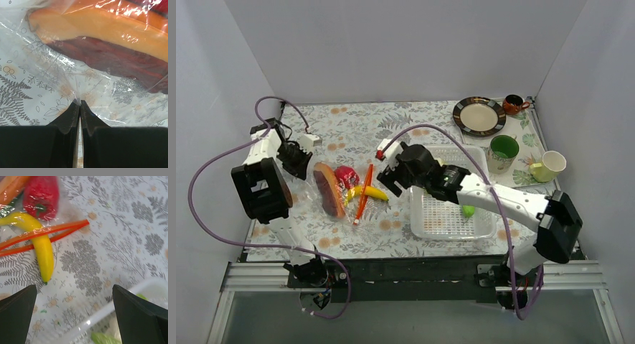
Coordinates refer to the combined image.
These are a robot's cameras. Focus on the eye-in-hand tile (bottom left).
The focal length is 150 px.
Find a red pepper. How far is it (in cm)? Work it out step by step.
Pixel: (42, 197)
Endpoints: (23, 198), (58, 198)
Size in pixels = 58 − 23 = 35 px
Physical size ≈ 6.6 cm
Distance = focal length × physical size / size in pixels = 150 × 6.6 / 35 = 28.3 cm
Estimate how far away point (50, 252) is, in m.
0.30
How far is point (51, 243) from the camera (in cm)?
33.0
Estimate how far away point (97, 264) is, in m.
0.35
